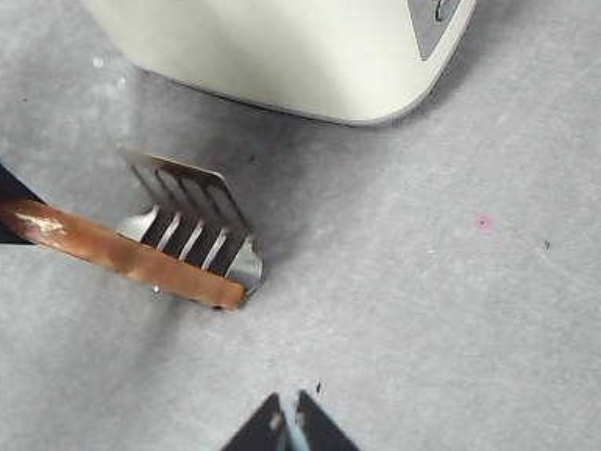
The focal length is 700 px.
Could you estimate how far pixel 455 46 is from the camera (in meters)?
0.435

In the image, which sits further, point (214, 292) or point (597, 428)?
point (214, 292)

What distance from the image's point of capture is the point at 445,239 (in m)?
0.407

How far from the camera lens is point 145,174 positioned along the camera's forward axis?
45.8 cm

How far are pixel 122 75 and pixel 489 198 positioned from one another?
0.980ft

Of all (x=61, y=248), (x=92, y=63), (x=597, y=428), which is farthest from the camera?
(x=92, y=63)

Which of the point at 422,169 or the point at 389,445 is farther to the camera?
the point at 422,169

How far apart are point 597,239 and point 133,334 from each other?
27.9cm

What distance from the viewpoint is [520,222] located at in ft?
1.306

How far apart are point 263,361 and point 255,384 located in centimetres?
1.4

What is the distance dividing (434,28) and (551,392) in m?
0.206

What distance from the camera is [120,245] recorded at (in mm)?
325

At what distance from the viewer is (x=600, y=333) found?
1.174 ft

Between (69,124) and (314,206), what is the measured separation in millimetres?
221

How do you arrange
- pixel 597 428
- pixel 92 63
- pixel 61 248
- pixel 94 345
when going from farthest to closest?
pixel 92 63 → pixel 94 345 → pixel 597 428 → pixel 61 248

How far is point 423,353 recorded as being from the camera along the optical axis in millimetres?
381

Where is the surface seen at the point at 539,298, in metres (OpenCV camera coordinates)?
(0.127, 0.039, 0.375)

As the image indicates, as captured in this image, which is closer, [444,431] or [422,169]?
[444,431]

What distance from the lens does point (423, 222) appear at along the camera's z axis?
1.366 ft

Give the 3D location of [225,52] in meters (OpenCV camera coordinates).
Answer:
(-0.044, -0.102, 0.423)

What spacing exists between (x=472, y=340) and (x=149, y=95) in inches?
11.86

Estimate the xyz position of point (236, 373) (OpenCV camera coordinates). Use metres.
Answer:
(-0.038, 0.088, 0.410)

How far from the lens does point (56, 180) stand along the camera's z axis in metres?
0.523
